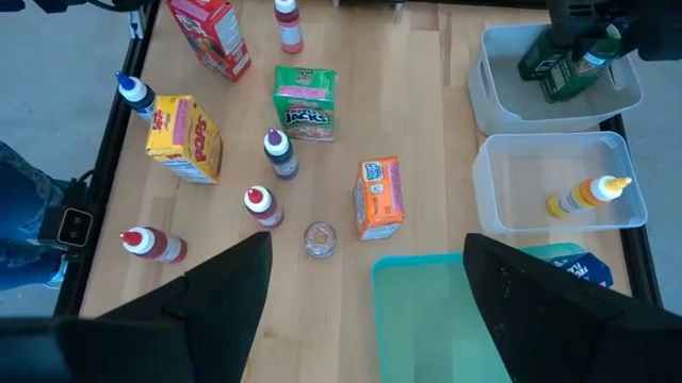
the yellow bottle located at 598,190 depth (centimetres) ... 40
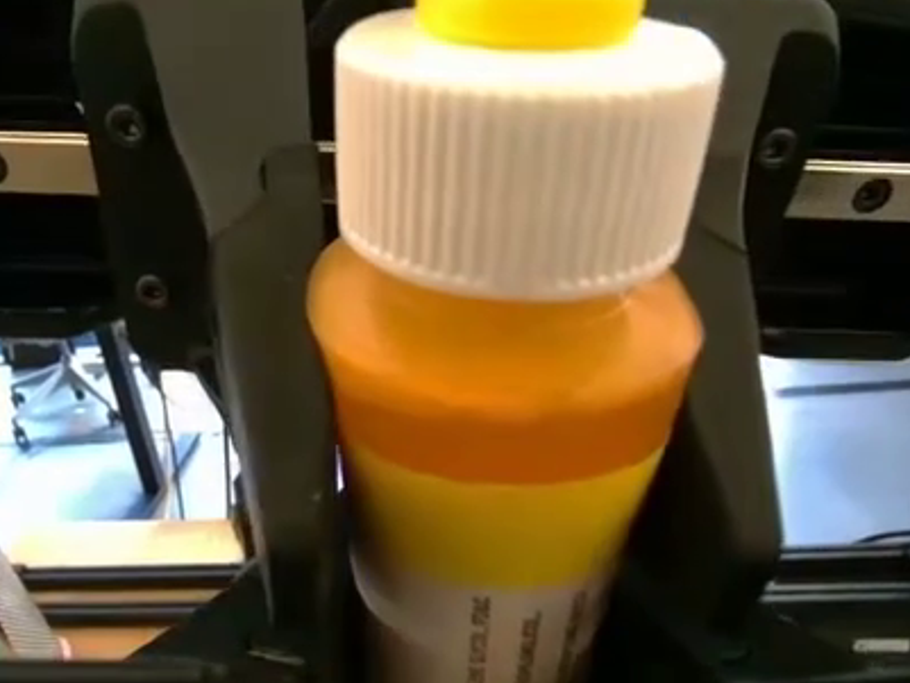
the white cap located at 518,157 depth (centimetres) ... 4
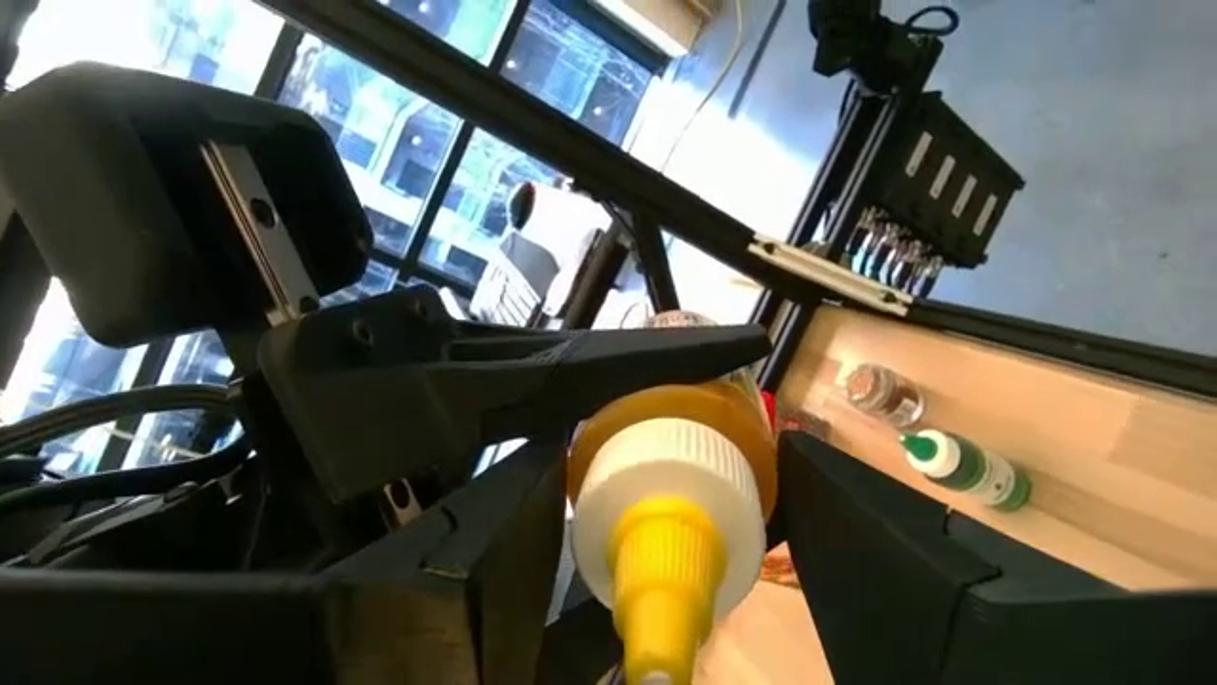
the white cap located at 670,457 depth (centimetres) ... 8
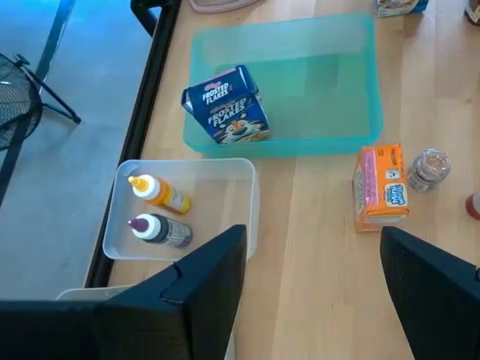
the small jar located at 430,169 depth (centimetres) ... 37
